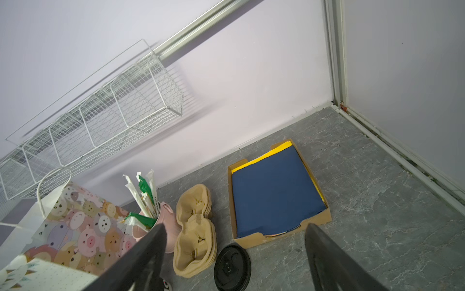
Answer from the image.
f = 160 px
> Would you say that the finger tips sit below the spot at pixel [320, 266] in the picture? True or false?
False.
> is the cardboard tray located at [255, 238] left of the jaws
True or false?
false
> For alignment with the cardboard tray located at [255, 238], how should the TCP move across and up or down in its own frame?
The sideways and vertical offset from the gripper's axis to the cardboard tray located at [255, 238] is 0.048 meters to the right and 0.250 meters down.
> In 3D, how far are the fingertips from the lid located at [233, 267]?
The distance from the fingertips to the lid located at [233, 267] is 0.331 meters.
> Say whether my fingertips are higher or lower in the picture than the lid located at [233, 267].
The fingertips are higher in the picture.
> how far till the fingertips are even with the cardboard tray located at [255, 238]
To be level with the cardboard tray located at [255, 238], the gripper must still advance 0.163 meters.
